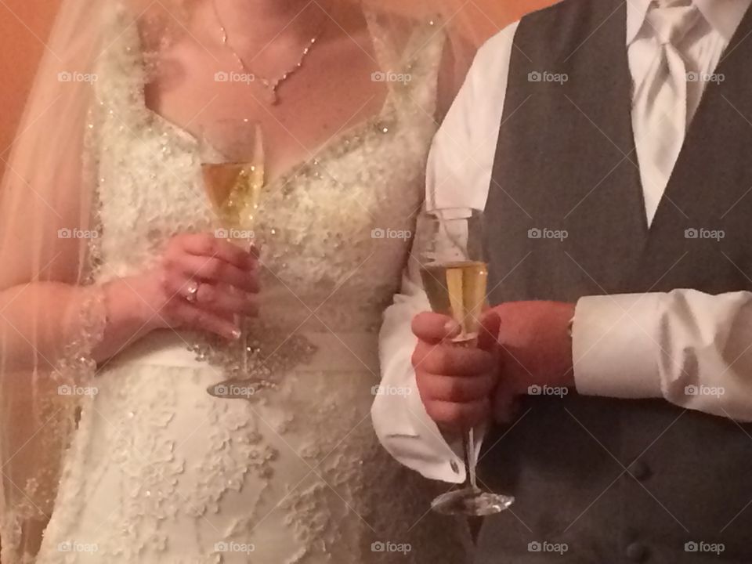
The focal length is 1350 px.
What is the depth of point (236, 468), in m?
1.157
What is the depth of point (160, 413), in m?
1.164
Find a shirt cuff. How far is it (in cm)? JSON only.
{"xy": [617, 345], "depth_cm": 104.4}
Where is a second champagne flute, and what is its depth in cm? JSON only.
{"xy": [464, 306], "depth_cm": 104.7}
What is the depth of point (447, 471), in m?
1.133
